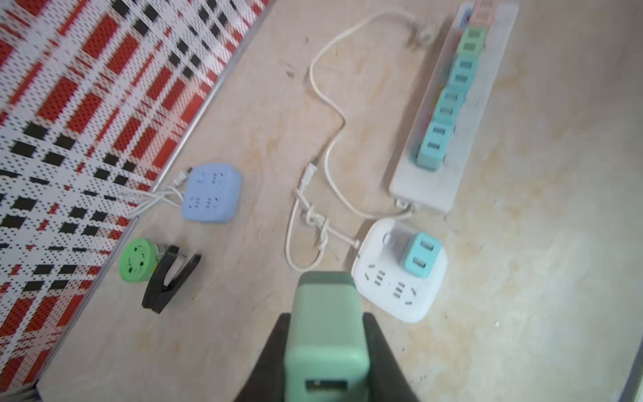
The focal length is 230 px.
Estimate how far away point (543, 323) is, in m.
0.247
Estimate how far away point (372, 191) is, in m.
0.340
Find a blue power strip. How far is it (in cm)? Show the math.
Position in the image: (213, 189)
Edge pixels: (207, 221), (216, 163)
Apparent span = sqrt((216 - 207)**2 + (221 - 163)**2) = 59 px
Physical span ~ 9.8 cm
Distance = focal length * physical span / apparent span = 230 * 9.8 / 59 = 38.2 cm
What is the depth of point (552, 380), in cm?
23.4
